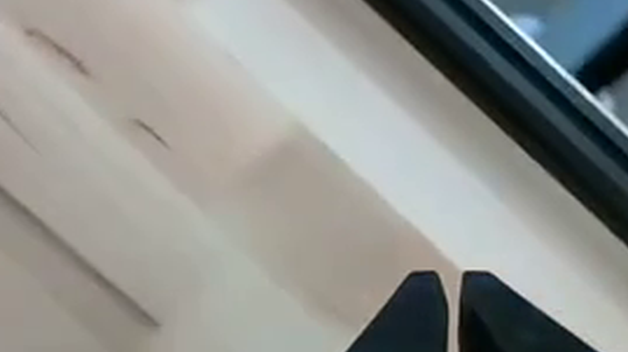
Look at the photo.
the spot at pixel (x=526, y=78) depth (cm): 24.9
the spot at pixel (x=257, y=71) depth (cm): 24.3
the spot at pixel (x=622, y=301) depth (cm): 24.5
